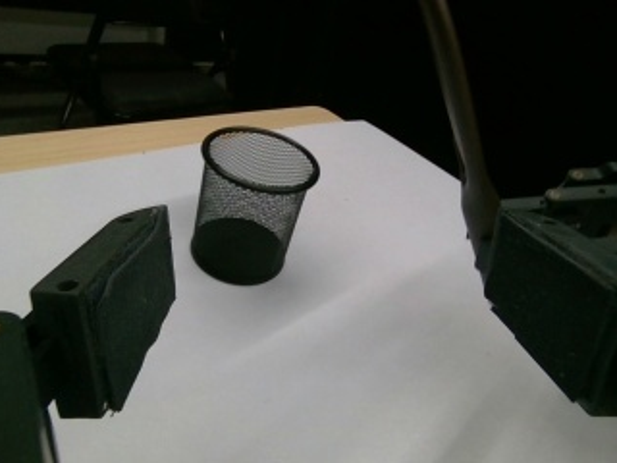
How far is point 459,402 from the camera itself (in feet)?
1.03

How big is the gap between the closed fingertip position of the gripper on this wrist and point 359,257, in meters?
0.31

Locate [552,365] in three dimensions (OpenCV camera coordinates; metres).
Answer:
(0.049, 0.027, 0.084)

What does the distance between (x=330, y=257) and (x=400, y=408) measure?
0.507 ft

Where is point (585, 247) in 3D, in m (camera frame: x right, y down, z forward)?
(0.054, 0.003, 0.082)

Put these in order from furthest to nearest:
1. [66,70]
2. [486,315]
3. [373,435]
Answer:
[66,70]
[486,315]
[373,435]

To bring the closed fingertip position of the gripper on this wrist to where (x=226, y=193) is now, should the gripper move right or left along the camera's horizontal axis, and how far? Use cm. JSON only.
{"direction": "left", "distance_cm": 6.6}

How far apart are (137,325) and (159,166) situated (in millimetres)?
388

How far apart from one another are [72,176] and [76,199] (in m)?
0.04

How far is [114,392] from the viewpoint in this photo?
2.96 inches

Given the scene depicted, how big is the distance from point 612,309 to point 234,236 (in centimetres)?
26.8

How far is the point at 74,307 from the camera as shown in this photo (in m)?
0.07

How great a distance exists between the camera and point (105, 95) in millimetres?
990

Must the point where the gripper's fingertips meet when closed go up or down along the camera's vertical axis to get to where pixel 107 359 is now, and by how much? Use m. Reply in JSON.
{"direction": "down", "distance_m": 0.020}

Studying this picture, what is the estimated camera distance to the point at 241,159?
35.5cm

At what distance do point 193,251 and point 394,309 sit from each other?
0.18 m

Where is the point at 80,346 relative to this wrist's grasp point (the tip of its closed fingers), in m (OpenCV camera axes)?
(-0.046, 0.017, -0.043)

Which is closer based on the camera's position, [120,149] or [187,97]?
[120,149]

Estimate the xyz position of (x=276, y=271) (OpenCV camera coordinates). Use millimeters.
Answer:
(-27, 34, 361)

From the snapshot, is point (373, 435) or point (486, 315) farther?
point (486, 315)

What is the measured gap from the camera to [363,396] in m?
0.30

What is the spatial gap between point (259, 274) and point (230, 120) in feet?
1.14

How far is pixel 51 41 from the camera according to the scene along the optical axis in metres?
1.44

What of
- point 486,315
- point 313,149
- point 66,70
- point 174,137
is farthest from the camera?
point 66,70

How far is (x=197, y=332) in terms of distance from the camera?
11.70 inches

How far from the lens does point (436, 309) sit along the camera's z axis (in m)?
0.39

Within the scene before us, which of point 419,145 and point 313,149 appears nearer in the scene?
point 313,149
